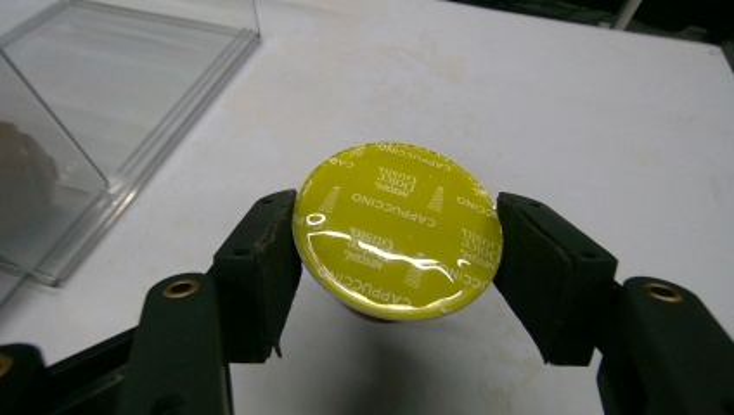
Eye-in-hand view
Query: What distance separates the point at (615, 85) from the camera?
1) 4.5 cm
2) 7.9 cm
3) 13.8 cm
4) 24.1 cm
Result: 4) 24.1 cm
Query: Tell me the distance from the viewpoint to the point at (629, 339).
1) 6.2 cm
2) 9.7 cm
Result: 1) 6.2 cm
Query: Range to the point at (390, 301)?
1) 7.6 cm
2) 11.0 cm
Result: 1) 7.6 cm
